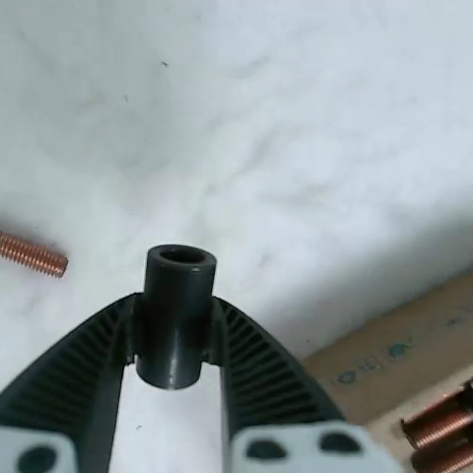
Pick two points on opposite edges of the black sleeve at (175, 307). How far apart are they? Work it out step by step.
Physical size: about 4.1 cm
Opposite edges: (164, 388), (185, 245)
Apparent size = sqrt((185 - 164)^2 + (388 - 245)^2) = 145 px
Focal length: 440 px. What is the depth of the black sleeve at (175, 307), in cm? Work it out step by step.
Depth = focal length * physical size / apparent size = 440 * 4.1 / 145 = 12.4 cm
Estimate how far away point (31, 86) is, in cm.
16.1
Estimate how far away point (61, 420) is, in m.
0.082
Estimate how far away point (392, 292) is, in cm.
19.7
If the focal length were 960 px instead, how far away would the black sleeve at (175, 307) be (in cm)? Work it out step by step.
Depth = focal length * physical size / apparent size = 960 * 4.1 / 145 = 27.1 cm
